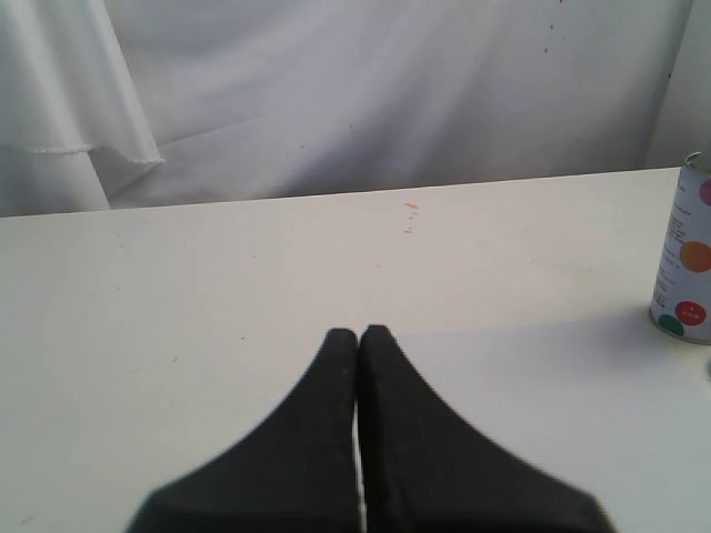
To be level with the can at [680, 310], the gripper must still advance 26.9 cm.
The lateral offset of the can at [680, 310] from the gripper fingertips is 24.3 cm to the right.
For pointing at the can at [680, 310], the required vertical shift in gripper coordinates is down.
